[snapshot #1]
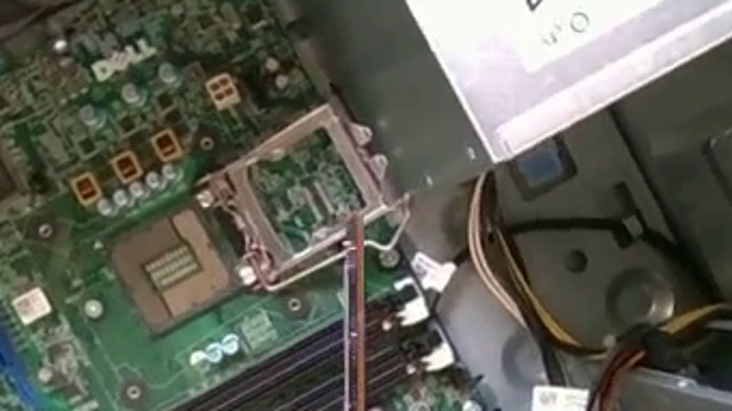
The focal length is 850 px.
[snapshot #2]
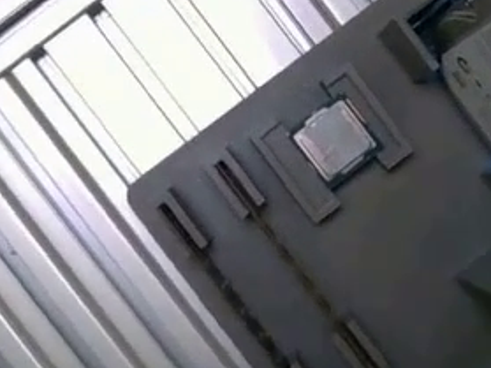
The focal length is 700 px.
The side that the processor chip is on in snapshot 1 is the left.
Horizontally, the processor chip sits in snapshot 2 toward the right.
